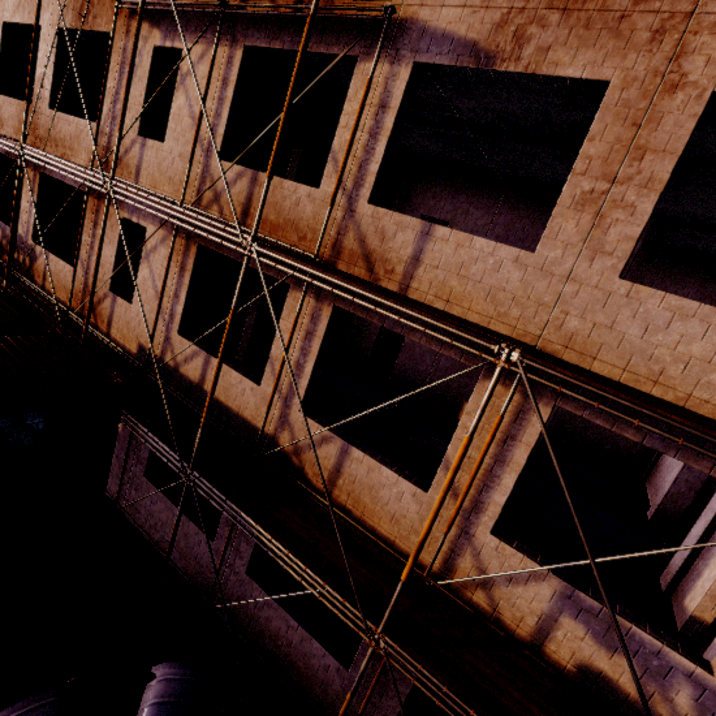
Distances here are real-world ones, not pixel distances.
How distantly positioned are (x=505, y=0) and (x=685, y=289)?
12.8m

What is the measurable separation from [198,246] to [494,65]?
22.1ft

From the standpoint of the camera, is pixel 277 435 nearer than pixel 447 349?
No

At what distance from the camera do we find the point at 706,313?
481 centimetres

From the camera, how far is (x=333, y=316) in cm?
773

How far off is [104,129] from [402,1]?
28.5 ft

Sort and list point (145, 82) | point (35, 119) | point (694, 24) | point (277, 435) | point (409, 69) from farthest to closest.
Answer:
point (35, 119) > point (145, 82) > point (277, 435) > point (409, 69) > point (694, 24)

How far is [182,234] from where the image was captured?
971cm

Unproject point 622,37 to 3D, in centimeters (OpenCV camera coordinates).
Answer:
(326, -394, 518)

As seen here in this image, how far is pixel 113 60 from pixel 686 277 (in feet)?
60.9

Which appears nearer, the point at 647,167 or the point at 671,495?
the point at 647,167

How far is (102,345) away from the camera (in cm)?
1078

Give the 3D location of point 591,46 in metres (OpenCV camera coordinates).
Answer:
(2.97, -3.96, 5.36)

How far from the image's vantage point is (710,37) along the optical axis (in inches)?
187

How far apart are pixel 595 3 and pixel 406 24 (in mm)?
2713

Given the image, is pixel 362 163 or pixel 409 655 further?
pixel 362 163

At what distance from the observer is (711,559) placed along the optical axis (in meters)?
7.37

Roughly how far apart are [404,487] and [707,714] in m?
4.55

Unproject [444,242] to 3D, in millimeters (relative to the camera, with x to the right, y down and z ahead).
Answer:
(1337, -1771, 6448)

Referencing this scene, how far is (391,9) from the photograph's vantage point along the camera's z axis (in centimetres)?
652

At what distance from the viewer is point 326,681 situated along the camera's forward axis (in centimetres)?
794

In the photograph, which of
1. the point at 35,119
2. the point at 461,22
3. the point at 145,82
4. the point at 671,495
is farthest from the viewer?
the point at 35,119

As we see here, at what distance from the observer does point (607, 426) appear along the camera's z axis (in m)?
5.36
